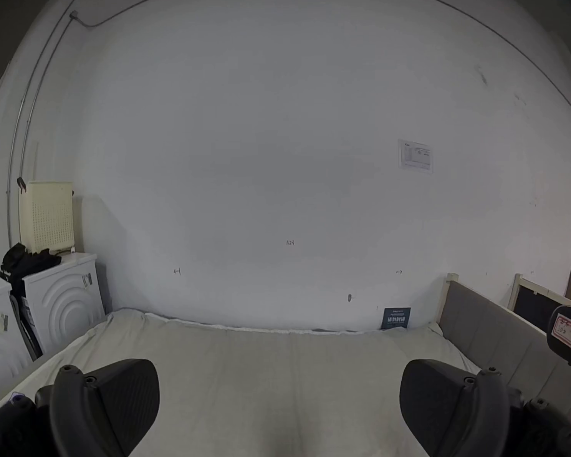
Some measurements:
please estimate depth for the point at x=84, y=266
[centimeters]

93.6

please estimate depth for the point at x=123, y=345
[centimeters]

71.3

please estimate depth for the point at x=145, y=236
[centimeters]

113.1

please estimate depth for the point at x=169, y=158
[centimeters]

108.0

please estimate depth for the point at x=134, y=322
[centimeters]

92.0

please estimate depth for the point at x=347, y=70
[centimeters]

100.4

